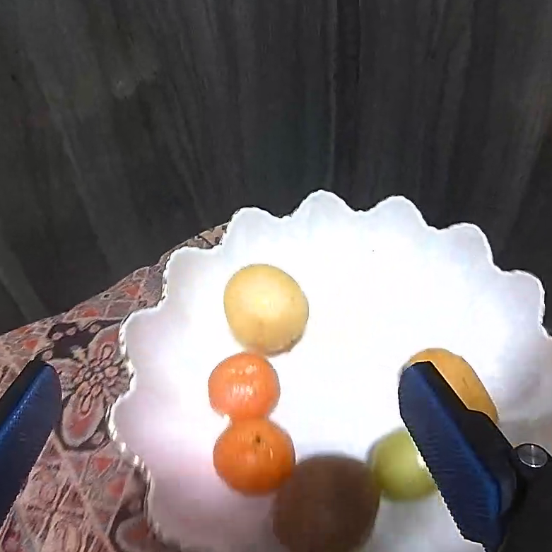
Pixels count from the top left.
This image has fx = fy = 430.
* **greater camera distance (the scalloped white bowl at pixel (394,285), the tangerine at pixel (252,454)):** scalloped white bowl
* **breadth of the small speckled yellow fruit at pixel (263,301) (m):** 0.054
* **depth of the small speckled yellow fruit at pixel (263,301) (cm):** 28.0
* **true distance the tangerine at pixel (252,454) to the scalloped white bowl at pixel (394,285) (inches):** 6.8
